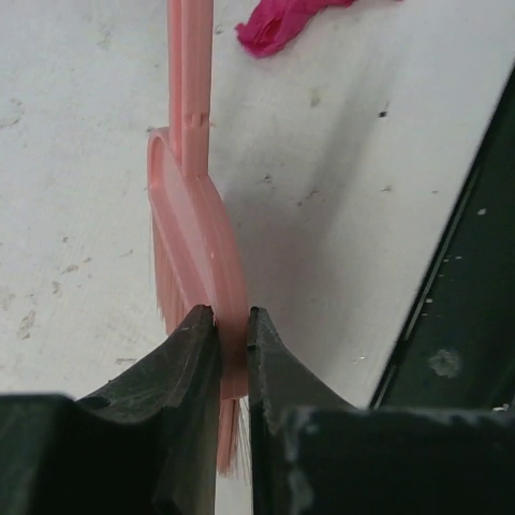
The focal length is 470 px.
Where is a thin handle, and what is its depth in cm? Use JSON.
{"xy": [195, 97], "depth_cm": 13.5}
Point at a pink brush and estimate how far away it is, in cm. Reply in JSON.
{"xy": [195, 249], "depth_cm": 14.8}
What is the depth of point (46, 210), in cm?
32.1
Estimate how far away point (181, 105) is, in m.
0.137
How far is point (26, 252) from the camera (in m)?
0.323
